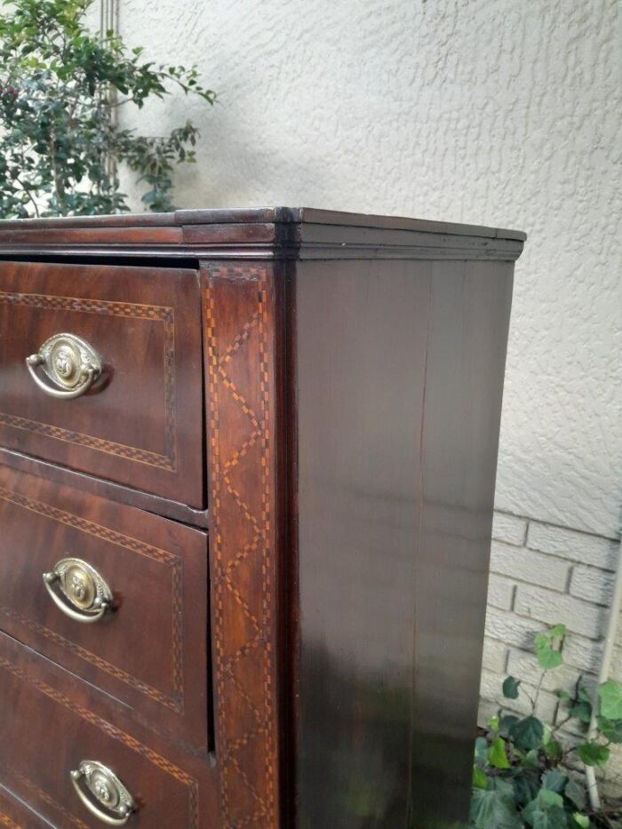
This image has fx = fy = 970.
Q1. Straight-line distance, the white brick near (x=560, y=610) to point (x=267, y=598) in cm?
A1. ~89.8 cm

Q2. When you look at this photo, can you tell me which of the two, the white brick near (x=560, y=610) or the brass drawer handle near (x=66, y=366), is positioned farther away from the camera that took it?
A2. The white brick is the more distant one.

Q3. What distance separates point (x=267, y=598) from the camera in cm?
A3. Its depth is about 109.9 cm.

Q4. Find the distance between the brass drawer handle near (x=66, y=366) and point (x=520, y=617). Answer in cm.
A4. My estimate is 107.7 cm.

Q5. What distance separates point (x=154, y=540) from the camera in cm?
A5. The depth is 118.4 cm.

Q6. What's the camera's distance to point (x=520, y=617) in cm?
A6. 187.2 cm.

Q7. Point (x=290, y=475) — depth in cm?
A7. Depth: 107.8 cm.

